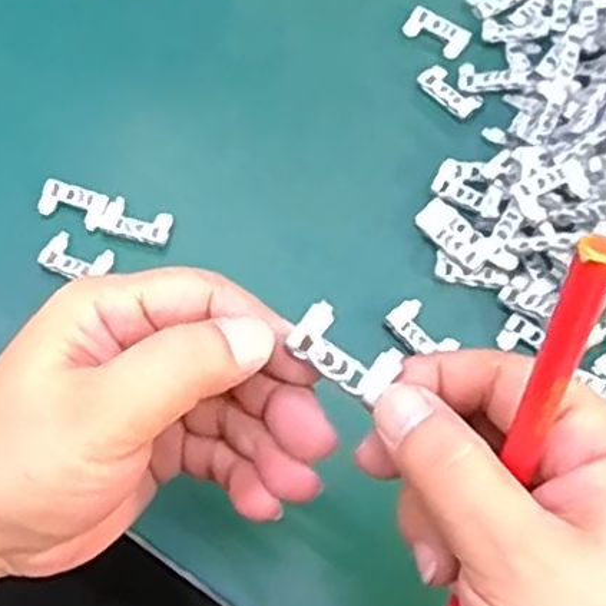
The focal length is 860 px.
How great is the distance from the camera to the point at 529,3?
0.430m

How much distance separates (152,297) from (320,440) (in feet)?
0.206

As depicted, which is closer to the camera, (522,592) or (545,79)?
(522,592)

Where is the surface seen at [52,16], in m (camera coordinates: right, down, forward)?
(-0.127, -0.144, 0.420)

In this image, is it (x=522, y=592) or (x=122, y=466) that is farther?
(x=122, y=466)

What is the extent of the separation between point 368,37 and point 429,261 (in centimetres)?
12.8

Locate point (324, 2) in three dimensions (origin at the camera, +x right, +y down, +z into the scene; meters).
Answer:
(0.010, -0.155, 0.443)

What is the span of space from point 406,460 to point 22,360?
0.351 ft

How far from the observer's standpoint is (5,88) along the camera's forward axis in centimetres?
40.7

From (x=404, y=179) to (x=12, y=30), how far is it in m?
0.207

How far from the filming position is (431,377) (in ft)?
0.788

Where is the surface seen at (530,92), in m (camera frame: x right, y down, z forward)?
(0.103, -0.097, 0.406)

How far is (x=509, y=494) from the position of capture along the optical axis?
21.4cm

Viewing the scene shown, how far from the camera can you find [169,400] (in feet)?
0.736

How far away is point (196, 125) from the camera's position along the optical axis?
404mm

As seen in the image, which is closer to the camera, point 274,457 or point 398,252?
point 274,457

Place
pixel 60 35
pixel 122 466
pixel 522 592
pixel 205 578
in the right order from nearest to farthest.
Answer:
pixel 522 592 → pixel 122 466 → pixel 205 578 → pixel 60 35

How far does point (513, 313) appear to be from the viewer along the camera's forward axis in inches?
14.52

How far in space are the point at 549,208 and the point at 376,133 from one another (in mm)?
86

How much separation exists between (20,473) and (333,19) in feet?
0.991

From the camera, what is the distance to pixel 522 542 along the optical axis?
20.6 cm

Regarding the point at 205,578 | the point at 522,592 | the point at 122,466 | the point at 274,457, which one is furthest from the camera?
the point at 205,578

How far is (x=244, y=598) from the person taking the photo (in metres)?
0.329
